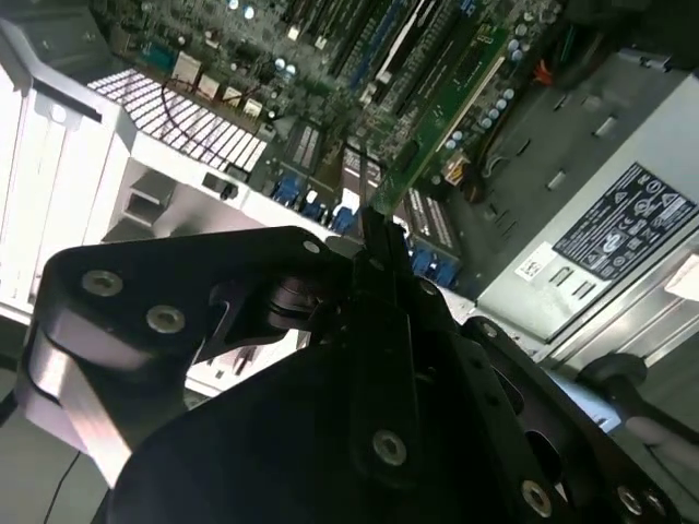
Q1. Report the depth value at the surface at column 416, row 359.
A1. 11 cm

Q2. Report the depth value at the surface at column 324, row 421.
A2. 7 cm

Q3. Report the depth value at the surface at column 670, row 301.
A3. 48 cm

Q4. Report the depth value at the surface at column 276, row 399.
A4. 7 cm

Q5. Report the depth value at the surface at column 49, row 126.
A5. 40 cm

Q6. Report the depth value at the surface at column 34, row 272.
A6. 49 cm

